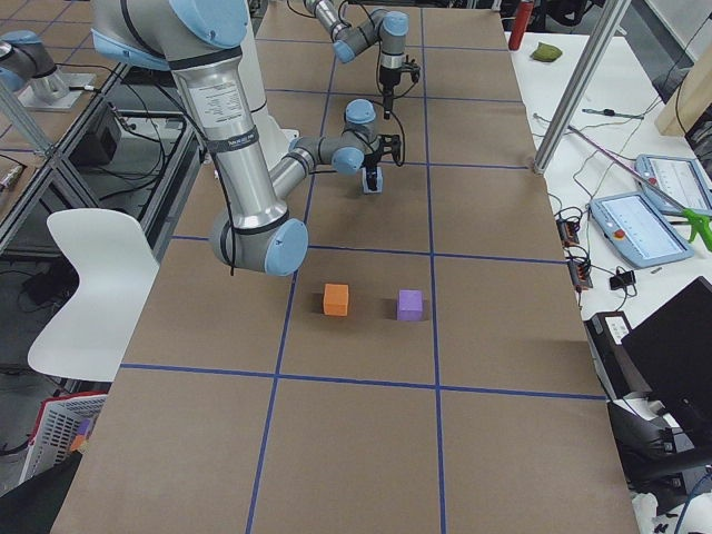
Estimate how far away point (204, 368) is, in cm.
102.8
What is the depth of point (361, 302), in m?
1.136
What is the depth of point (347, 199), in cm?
135.2
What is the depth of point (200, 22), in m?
0.561
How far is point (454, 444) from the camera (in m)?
0.930
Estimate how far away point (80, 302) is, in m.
1.578
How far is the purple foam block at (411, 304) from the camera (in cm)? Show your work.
Edges: (411, 288), (411, 320)
Physical size ≈ 8.7 cm
Size in the image = 320 − 288 = 32 px
Focal length ≈ 410 px
Distance = focal length × physical size ÷ size in the image = 410 × 8.7 ÷ 32 = 111.5 cm
